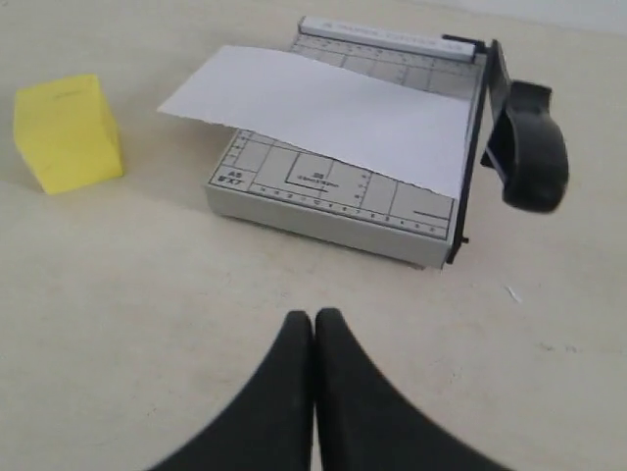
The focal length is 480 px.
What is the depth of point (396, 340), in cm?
31.6
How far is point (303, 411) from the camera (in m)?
0.08
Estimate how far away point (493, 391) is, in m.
0.29
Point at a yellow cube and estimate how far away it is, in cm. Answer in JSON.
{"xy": [64, 123], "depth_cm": 35.9}
